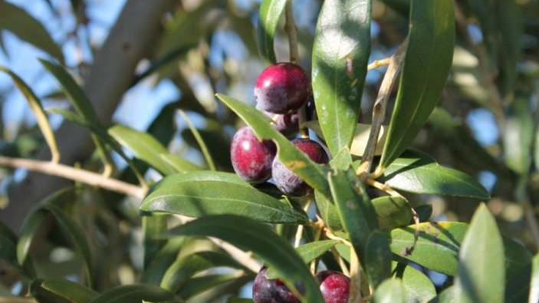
distance from the spot at pixel (34,39) to the thin twig at (382,107) is roughly 0.34m
The straight-line distance between the ripe purple olive at (251,156) and the green leaf at (271,257) is 0.07m.
Seen from the camera, the spot at pixel (178,200) lies at a depth of 0.34m.
The depth of the ripe purple olive at (251,156) is 0.35m.
The scene depth at the green leaf at (271,257) is 0.29m.
Of the thin twig at (382,107) and the background branch at (101,88), the camera is closer to the thin twig.
